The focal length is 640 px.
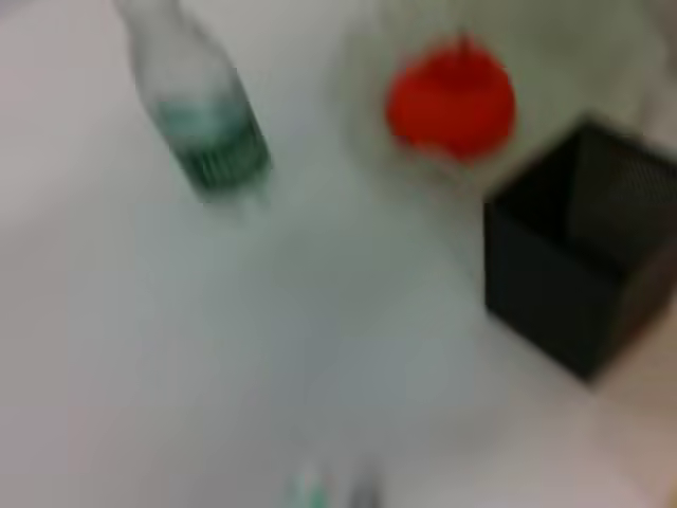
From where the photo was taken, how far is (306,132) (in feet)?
1.773

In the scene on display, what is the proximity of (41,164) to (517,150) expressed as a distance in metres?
0.417

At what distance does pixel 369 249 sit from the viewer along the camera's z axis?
1.450 ft

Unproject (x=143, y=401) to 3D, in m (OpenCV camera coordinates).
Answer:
(-0.125, 0.090, 0.399)

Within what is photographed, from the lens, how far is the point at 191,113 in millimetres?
389

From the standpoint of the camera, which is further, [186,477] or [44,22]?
[44,22]

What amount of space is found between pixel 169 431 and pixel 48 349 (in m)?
0.122

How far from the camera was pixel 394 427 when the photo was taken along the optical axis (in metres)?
0.355

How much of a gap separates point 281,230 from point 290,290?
58mm

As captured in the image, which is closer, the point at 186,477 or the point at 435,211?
the point at 186,477

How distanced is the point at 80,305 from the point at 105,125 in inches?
8.59

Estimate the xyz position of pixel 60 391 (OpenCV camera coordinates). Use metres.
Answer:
(-0.183, 0.087, 0.417)

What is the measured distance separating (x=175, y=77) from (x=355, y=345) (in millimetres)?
192

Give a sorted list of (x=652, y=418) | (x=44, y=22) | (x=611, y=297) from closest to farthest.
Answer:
1. (x=611, y=297)
2. (x=652, y=418)
3. (x=44, y=22)

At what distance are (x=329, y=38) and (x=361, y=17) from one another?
0.139ft

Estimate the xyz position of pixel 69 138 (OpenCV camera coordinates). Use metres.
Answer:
(-0.259, -0.110, 0.606)

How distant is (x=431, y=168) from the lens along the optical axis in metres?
0.453

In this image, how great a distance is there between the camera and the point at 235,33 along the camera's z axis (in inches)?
26.56

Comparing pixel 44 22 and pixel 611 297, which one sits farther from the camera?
pixel 44 22

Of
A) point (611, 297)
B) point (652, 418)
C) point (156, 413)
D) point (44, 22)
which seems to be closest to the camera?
point (611, 297)

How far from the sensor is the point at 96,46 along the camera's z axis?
0.715 meters

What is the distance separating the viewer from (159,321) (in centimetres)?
43.8

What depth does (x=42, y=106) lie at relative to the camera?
0.653 metres
